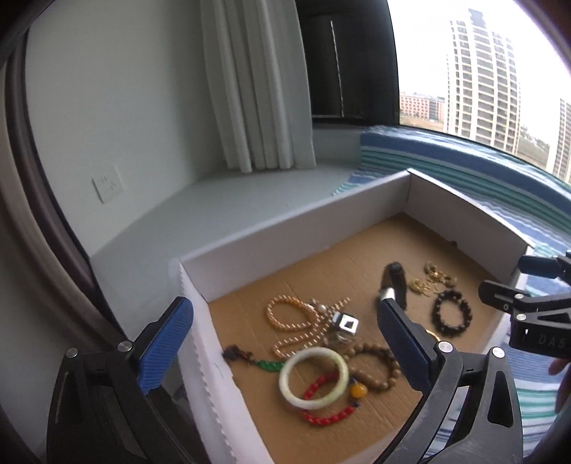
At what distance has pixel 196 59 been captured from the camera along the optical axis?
55.0 cm

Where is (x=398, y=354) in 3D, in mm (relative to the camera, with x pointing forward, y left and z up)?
(77, -51, -52)

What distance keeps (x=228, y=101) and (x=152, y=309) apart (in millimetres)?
608

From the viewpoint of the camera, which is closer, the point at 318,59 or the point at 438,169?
the point at 438,169

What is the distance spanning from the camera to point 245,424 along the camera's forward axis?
0.151 metres

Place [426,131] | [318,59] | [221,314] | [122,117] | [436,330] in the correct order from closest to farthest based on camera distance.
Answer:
[436,330] → [221,314] → [122,117] → [426,131] → [318,59]

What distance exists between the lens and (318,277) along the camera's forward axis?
1.085ft

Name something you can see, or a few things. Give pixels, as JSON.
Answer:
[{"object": "amber bead necklace", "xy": [300, 323]}]

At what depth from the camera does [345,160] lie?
701 mm

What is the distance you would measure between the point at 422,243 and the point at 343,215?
0.167m

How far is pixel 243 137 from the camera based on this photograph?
0.657 meters

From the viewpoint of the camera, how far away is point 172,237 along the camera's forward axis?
0.494 metres

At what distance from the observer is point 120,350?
0.058 metres

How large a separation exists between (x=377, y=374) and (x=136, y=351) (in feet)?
0.792

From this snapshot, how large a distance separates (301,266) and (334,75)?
721 millimetres

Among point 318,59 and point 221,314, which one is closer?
point 221,314

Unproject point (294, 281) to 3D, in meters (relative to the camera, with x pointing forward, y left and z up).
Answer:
(0.331, -0.017, -0.069)

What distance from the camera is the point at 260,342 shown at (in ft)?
0.846
